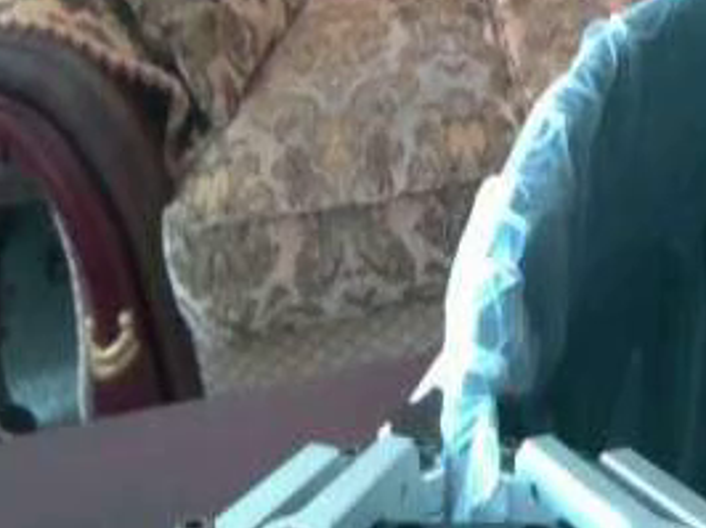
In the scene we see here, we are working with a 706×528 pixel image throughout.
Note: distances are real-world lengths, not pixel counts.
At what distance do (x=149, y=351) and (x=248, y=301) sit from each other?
0.624 feet

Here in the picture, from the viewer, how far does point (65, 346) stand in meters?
1.499

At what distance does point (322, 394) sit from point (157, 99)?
0.584 m

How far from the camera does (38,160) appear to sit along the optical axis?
123.4cm

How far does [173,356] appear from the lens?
1.387 m

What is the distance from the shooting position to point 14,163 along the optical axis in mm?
1251

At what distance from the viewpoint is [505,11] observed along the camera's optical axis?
1.441 m

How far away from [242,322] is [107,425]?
16.46 inches

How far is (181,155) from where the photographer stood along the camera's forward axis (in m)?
1.325

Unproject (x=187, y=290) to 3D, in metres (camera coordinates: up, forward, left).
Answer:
(-0.026, 1.305, 0.243)

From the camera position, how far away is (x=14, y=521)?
2.746 ft

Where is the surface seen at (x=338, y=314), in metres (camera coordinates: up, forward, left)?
(-0.053, 1.289, 0.019)

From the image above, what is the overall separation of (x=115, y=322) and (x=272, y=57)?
40.3cm

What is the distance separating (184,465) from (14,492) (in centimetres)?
16.3

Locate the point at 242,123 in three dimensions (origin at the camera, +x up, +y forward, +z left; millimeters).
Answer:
(163, 1322, 166)

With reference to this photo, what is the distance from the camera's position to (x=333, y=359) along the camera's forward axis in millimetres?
1335

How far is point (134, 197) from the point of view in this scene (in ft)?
4.221
